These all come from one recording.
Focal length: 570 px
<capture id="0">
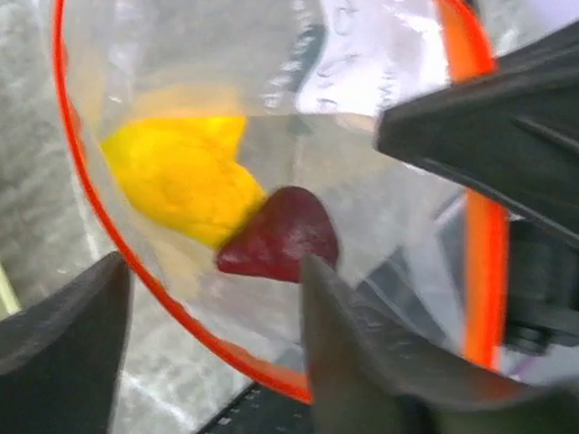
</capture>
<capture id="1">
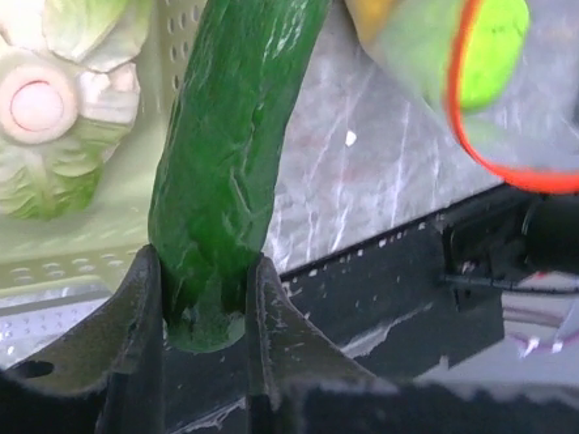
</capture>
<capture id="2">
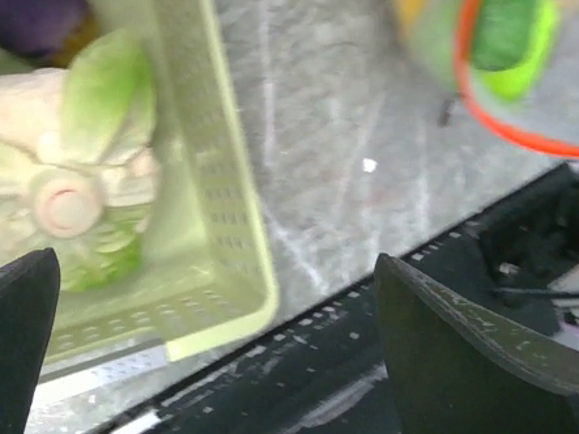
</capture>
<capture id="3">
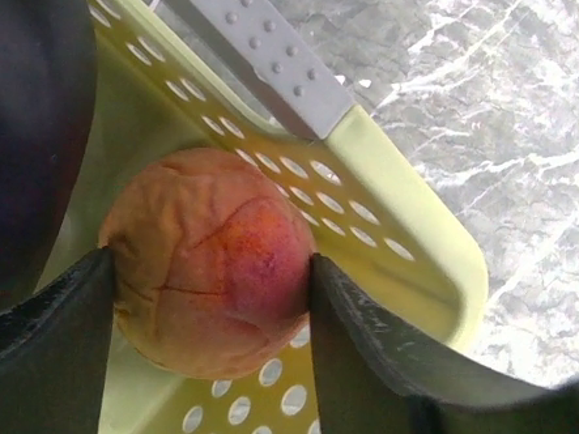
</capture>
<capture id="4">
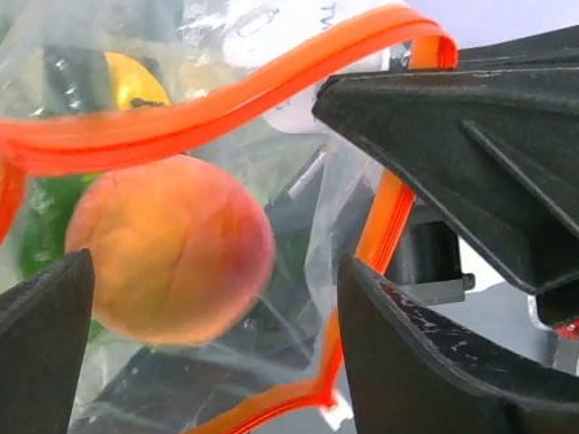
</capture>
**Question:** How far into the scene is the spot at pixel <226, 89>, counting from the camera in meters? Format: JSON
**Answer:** {"result_m": 0.109}

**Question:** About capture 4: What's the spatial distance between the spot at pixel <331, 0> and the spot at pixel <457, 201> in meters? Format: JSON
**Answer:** {"result_m": 0.066}

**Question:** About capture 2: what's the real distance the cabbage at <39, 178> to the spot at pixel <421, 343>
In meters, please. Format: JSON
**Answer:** {"result_m": 0.202}

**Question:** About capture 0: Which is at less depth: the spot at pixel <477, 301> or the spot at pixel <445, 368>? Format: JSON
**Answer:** {"result": "spot at pixel <445, 368>"}

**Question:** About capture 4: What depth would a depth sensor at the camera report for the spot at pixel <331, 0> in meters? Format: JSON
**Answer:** {"result_m": 0.123}

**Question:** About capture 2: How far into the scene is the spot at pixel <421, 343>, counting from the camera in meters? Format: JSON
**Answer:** {"result_m": 0.114}

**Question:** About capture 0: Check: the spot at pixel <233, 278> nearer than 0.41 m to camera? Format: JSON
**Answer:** {"result": true}

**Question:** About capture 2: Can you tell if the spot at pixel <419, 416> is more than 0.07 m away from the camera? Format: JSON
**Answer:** {"result": true}

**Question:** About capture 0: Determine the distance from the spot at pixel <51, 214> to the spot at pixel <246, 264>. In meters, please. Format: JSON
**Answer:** {"result_m": 0.165}

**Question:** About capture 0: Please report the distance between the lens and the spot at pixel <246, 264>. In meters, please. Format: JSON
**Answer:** {"result_m": 0.274}

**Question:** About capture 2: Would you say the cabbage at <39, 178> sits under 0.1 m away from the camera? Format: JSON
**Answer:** {"result": false}

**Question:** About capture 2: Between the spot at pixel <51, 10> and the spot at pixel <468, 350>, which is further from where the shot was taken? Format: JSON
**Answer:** {"result": "spot at pixel <51, 10>"}

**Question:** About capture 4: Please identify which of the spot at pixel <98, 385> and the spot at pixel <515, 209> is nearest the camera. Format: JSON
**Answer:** {"result": "spot at pixel <515, 209>"}

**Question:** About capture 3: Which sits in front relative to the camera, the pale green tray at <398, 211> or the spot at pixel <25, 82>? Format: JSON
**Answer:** {"result": "spot at pixel <25, 82>"}

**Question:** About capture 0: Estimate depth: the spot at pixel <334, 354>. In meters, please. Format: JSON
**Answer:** {"result_m": 0.095}

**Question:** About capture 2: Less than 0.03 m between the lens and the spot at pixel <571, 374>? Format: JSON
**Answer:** {"result": false}

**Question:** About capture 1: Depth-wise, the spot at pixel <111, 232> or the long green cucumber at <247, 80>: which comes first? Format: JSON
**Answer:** {"result": "long green cucumber at <247, 80>"}

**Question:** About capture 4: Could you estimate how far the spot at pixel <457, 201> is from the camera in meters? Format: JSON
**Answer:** {"result_m": 0.157}

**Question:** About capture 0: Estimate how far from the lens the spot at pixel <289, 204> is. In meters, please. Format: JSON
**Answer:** {"result_m": 0.279}

